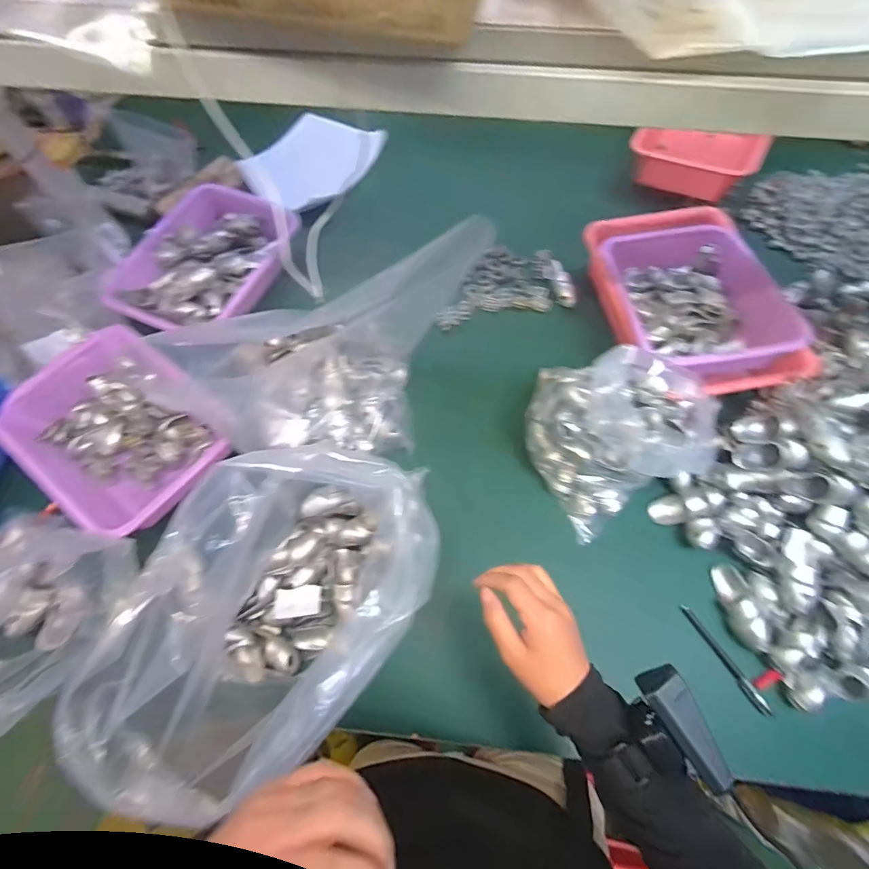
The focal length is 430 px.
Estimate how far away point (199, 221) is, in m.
0.724
